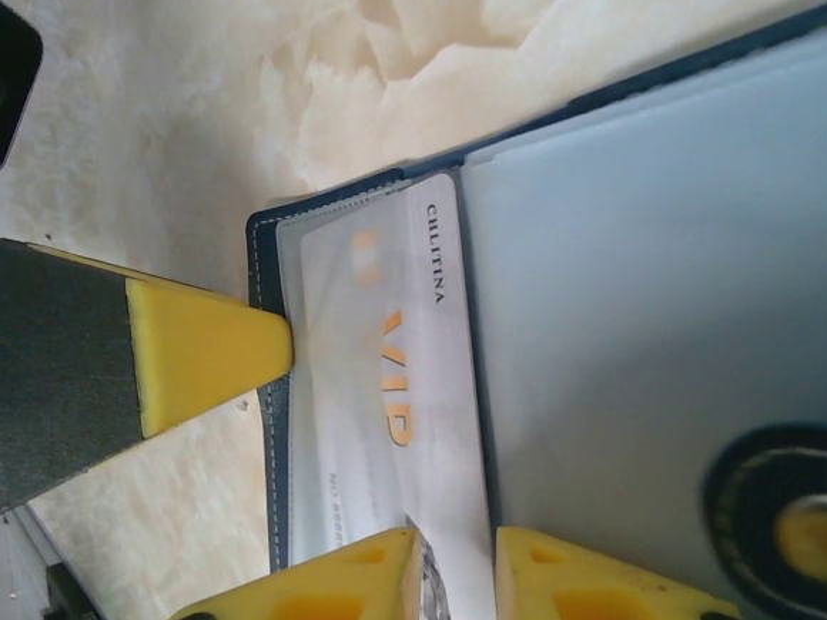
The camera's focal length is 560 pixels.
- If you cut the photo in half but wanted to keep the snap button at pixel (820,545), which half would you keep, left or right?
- Right.
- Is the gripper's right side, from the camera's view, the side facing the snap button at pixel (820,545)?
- Yes.
